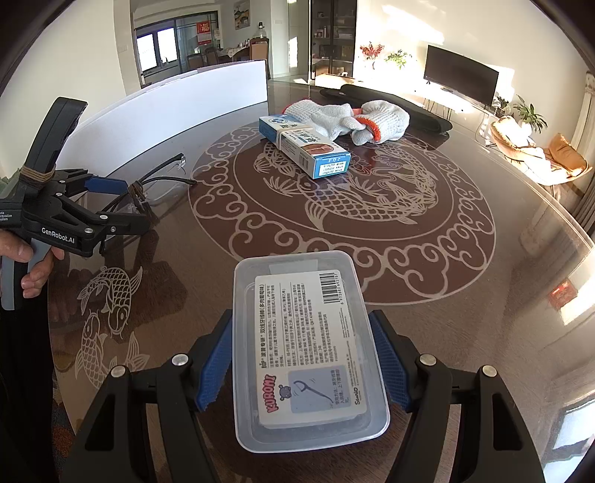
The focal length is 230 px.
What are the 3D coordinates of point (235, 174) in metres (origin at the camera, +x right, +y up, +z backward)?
(-0.068, 0.083, -0.218)

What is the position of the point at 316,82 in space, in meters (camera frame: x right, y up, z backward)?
(0.208, 2.431, -2.533)

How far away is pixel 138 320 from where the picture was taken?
0.395 ft

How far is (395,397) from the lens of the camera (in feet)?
0.220

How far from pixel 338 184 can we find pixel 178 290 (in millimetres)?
163

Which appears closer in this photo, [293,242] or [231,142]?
[293,242]

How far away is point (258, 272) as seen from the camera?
11.8 centimetres

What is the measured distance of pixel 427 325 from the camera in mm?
120

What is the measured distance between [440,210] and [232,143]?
10.36 inches

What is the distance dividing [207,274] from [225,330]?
0.204 feet

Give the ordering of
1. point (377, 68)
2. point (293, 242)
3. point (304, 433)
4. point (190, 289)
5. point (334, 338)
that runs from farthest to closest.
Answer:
point (377, 68)
point (293, 242)
point (190, 289)
point (334, 338)
point (304, 433)

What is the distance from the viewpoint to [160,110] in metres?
0.263

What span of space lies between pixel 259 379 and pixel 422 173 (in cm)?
25.8

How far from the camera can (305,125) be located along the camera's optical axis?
9.68 inches

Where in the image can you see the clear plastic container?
(301,349)

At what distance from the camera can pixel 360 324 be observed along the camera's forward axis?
0.098 m

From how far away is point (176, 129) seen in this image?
0.311m

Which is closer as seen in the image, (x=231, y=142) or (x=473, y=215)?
(x=473, y=215)
